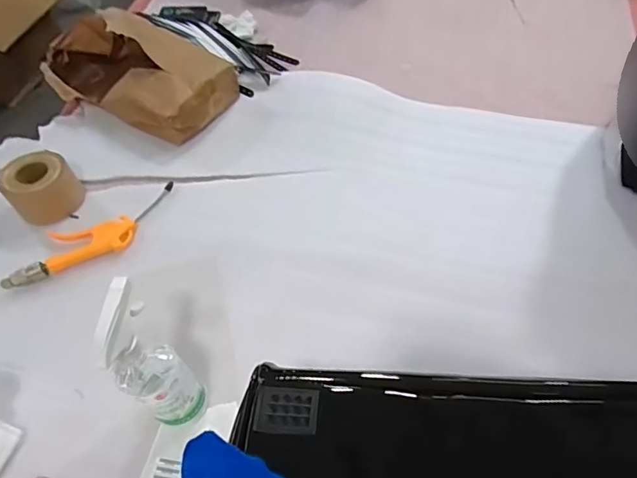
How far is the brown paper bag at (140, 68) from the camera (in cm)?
92.9
